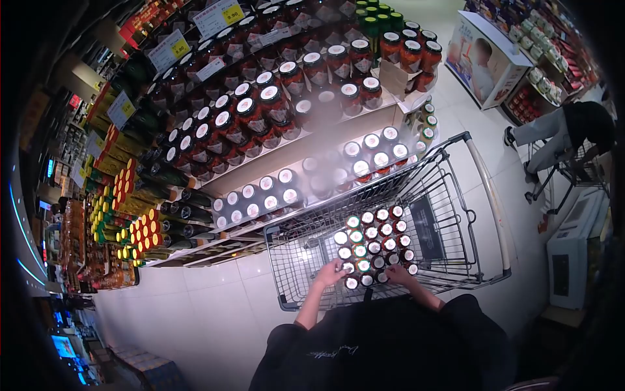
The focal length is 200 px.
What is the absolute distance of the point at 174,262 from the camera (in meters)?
1.181

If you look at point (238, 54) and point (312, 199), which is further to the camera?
point (312, 199)

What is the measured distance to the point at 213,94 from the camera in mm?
567

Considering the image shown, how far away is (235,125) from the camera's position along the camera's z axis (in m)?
0.505

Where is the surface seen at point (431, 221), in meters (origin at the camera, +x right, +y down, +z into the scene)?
(0.442, 0.123, 0.704)

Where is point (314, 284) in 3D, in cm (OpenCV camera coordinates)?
(-1.5, 27.8, 55.0)

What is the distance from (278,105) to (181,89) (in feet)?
1.199

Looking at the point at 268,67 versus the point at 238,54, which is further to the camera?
the point at 268,67

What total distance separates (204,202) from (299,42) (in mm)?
723

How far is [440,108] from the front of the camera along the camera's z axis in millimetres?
1591

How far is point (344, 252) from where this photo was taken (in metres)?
0.883

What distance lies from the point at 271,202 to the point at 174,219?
511 millimetres

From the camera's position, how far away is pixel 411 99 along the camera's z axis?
62.2cm

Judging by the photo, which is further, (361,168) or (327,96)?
(361,168)

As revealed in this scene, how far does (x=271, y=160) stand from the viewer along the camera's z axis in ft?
2.413

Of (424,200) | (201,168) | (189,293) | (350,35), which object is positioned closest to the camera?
(350,35)

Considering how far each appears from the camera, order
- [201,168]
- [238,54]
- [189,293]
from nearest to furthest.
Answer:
1. [238,54]
2. [201,168]
3. [189,293]

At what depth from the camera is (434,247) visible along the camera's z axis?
691 millimetres

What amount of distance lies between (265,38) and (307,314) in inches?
31.21

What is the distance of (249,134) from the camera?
23.14 inches

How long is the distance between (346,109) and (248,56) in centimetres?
37.4

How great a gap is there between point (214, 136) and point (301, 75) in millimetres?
309

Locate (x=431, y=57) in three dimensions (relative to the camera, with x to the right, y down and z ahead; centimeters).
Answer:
(35.2, -41.8, 45.7)
